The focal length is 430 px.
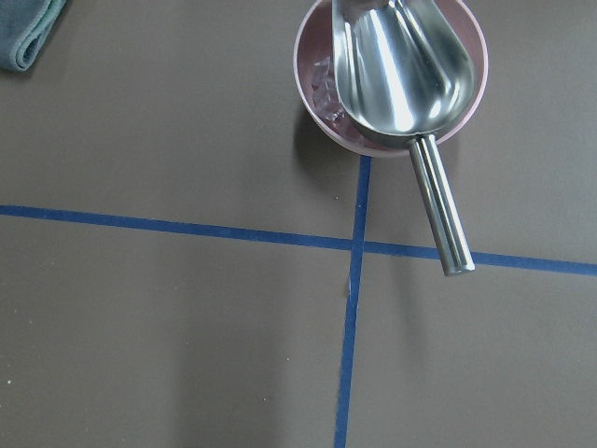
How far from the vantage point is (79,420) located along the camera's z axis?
1.230 ft

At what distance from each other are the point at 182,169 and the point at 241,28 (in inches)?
5.85

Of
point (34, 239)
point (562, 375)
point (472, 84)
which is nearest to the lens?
point (472, 84)

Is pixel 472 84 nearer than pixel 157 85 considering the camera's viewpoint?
Yes

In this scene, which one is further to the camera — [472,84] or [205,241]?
[205,241]

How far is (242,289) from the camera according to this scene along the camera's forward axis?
1.263 ft

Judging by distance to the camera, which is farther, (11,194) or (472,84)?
(11,194)

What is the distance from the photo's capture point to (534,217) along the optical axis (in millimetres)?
385

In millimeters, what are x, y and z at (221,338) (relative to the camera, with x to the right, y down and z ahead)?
(-69, 102, 380)

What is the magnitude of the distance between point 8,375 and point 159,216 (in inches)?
7.63

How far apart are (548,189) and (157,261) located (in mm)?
359

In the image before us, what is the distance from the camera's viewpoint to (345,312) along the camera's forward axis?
14.94 inches

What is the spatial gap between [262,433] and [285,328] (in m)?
0.090

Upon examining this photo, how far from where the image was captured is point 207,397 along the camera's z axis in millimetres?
374

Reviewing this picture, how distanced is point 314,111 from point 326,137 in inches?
1.66

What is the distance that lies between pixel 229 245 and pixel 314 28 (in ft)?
0.651

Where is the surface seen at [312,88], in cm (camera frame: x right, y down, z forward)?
(1.1, -11.3, 36.2)

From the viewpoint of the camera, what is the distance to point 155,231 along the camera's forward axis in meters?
0.394

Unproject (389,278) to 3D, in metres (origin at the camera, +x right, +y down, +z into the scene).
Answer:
(0.080, 0.050, 0.382)

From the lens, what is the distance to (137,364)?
0.380 meters

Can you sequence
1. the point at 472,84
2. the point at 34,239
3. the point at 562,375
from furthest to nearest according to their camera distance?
the point at 34,239, the point at 562,375, the point at 472,84

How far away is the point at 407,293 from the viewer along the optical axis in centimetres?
38.0

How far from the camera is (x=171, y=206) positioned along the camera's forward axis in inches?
15.61
